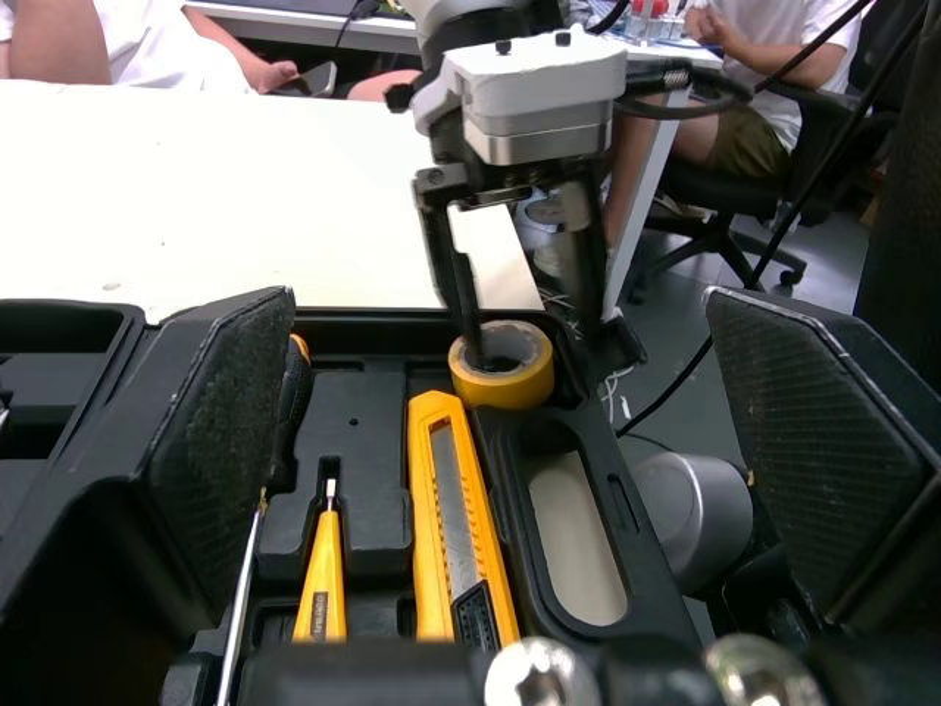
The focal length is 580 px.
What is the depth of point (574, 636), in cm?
17.3
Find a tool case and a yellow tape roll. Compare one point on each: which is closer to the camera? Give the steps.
Tool case: at (136, 466), depth ~ 5.4 cm
Yellow tape roll: at (521, 386), depth ~ 24.6 cm
Compare the depths: 5.4 < 24.6
Closer: tool case
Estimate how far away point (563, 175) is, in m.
0.205
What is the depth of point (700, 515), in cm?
35.4
